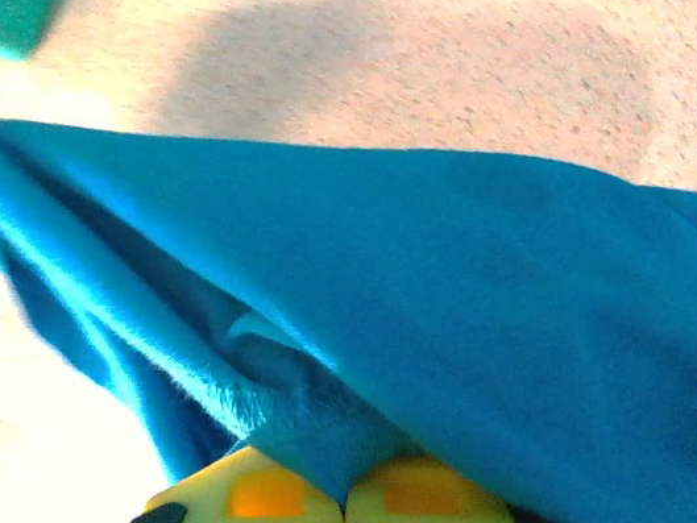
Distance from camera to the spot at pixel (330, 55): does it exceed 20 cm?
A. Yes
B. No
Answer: A. Yes
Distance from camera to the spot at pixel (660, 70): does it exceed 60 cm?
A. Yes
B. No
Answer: B. No
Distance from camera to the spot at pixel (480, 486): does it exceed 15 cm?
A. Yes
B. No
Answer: B. No
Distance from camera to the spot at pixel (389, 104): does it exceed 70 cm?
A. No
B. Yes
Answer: A. No
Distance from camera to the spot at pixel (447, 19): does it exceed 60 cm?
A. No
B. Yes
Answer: A. No
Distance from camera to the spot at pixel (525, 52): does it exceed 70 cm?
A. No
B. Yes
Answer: A. No
